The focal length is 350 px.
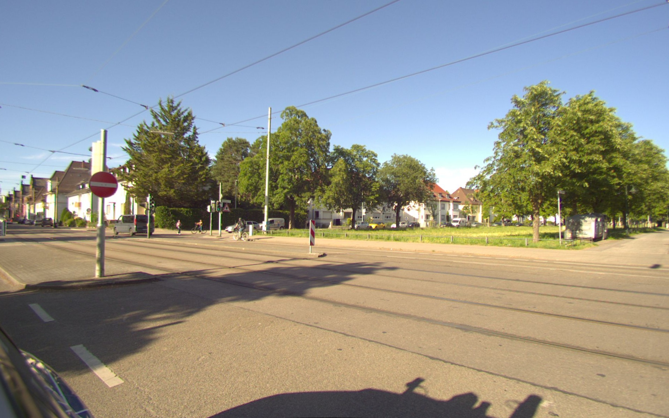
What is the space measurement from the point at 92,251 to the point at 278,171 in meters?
23.6

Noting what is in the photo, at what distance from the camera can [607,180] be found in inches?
934

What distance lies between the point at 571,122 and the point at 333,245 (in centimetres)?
1485

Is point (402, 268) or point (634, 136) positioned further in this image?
point (634, 136)

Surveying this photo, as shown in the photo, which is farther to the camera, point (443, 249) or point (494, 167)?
point (494, 167)

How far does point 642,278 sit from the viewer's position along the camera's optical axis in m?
8.90

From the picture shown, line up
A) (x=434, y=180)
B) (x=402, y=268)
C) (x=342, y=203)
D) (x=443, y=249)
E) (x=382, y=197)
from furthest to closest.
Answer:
1. (x=434, y=180)
2. (x=382, y=197)
3. (x=342, y=203)
4. (x=443, y=249)
5. (x=402, y=268)

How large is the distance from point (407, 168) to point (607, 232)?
1120 inches

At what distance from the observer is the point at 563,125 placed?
58.2ft

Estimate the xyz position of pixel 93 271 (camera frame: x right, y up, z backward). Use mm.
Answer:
(-6105, -1604, -8991)

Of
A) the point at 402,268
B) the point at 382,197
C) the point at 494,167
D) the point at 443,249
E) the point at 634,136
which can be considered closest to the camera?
the point at 402,268

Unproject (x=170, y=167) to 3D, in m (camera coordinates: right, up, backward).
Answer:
(-20.64, 5.12, -45.14)

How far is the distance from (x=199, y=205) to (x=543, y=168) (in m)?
43.6

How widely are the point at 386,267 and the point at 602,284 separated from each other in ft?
17.0

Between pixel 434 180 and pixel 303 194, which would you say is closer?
pixel 303 194

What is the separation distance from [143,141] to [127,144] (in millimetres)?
3227

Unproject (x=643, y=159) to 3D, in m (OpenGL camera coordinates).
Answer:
(26.79, 4.03, -29.67)

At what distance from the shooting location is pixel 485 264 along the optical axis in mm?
11786

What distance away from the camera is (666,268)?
38.4 feet

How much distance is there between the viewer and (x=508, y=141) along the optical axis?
762 inches

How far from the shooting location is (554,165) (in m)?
17.7

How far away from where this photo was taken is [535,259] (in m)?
14.8

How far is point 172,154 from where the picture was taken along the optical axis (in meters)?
45.1
